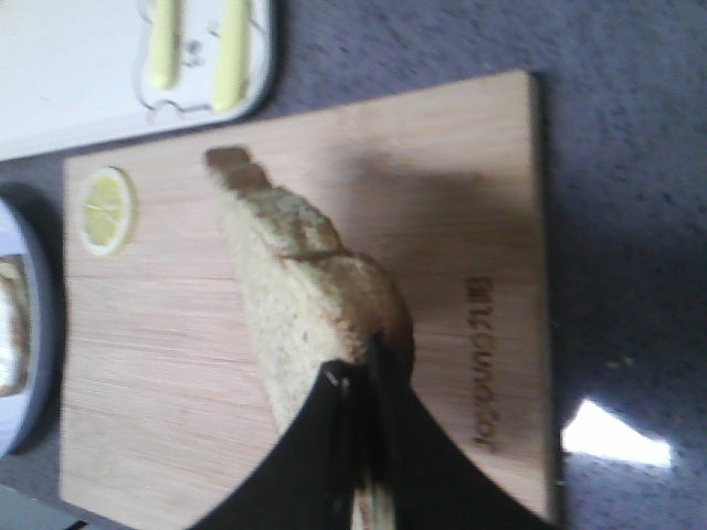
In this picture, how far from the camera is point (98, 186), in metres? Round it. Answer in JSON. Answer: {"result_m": 0.37}
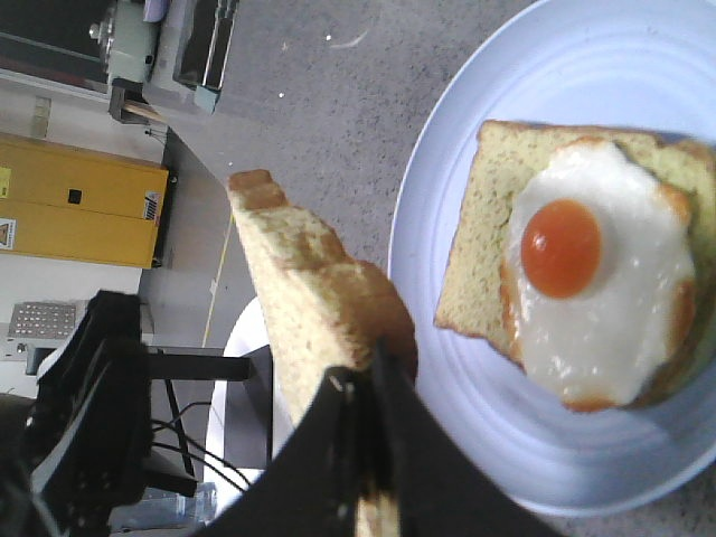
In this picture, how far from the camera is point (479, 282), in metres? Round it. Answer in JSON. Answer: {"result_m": 0.28}
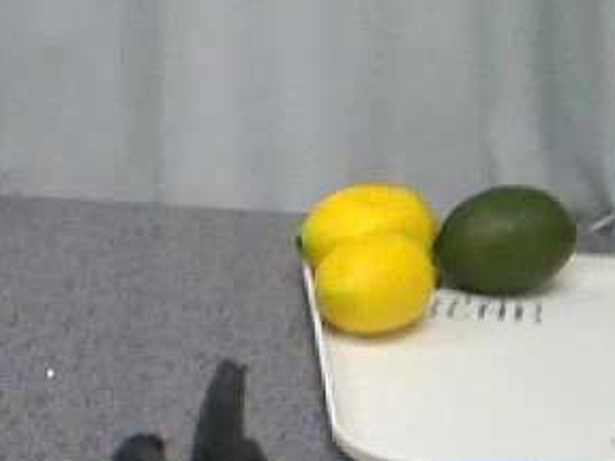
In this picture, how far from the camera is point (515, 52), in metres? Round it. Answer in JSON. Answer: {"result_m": 0.77}
